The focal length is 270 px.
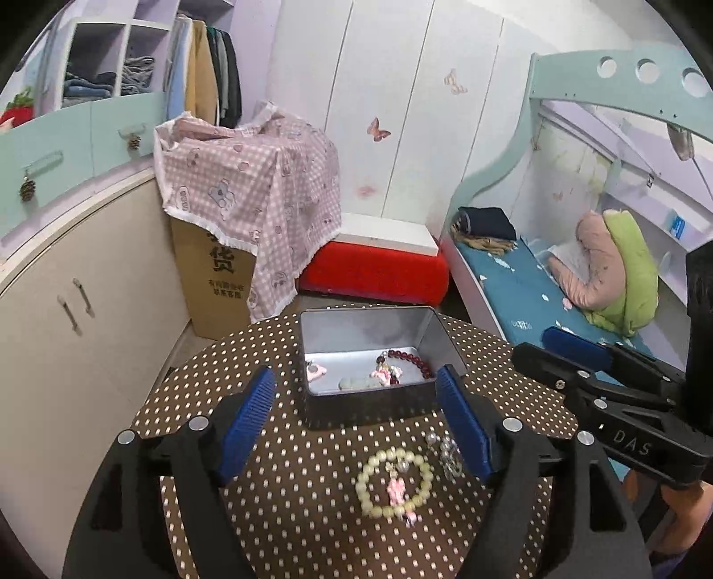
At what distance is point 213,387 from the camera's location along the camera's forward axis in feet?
0.810

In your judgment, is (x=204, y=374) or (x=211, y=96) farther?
(x=211, y=96)

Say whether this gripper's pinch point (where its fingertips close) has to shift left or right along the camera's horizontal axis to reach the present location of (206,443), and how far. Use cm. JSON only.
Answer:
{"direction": "left", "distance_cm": 4.5}

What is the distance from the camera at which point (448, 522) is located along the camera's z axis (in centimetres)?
17.2

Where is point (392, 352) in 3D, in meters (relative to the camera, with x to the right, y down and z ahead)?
(0.042, 0.064, 0.319)

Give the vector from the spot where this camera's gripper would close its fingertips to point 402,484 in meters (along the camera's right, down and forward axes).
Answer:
(0.039, 0.127, 0.068)

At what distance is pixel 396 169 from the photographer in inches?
55.37

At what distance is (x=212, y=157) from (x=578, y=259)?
67.37 inches

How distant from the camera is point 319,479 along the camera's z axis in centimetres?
19.7

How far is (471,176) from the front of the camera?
4.522ft

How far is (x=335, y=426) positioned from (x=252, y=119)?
4.802ft

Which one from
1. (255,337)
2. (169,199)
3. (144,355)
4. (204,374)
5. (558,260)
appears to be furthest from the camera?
(558,260)

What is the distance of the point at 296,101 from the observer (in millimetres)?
1150

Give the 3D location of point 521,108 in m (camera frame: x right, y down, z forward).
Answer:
(0.937, -1.088, 1.088)

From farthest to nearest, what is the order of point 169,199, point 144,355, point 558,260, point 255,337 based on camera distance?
point 558,260 → point 144,355 → point 169,199 → point 255,337

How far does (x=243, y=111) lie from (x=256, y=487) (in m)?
1.537

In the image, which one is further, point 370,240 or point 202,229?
point 370,240

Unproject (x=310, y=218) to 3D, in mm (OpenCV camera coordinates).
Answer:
(-188, -326, 1070)

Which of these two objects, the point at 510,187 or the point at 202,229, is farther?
the point at 510,187

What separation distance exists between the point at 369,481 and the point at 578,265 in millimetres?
1531

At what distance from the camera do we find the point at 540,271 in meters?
1.316

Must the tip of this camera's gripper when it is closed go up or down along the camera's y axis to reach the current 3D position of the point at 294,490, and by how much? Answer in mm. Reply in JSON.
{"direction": "down", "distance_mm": 125}

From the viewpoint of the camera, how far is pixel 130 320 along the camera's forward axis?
2.245 feet

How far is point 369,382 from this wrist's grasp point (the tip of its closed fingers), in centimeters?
15.9

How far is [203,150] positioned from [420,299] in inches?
49.46

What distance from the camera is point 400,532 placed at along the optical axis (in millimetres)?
165

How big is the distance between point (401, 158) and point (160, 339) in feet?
4.811
